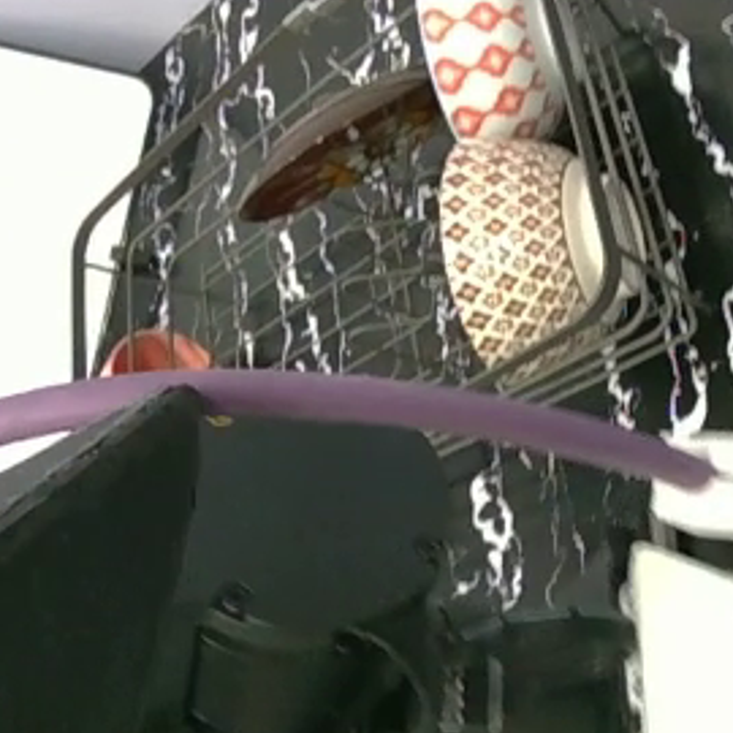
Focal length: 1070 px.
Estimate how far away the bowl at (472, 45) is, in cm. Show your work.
Physical size ~ 5.7 cm
Edge pixels: (427, 55), (547, 29)
Size in pixels = sqrt((547 - 427)**2 + (55 - 29)**2) = 123 px
Depth = focal length * physical size / size in pixels = 1070 * 5.7 / 123 = 49.6 cm
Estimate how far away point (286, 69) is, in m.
0.807
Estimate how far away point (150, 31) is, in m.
0.941
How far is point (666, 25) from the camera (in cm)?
56.9
